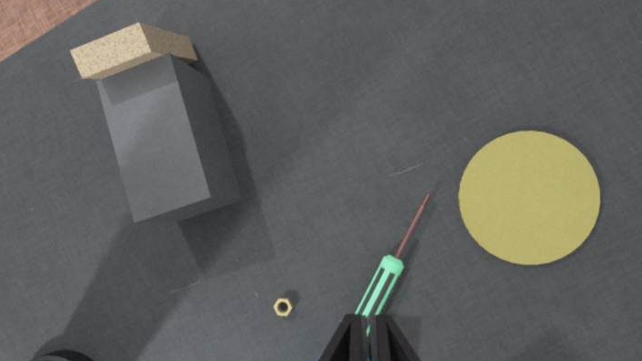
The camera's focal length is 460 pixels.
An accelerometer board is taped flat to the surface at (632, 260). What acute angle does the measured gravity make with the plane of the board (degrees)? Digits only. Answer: 90
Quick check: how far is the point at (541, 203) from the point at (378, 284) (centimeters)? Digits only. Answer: 13.3
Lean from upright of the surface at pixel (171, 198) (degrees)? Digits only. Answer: 90
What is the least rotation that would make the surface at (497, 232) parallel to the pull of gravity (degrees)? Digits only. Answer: 90
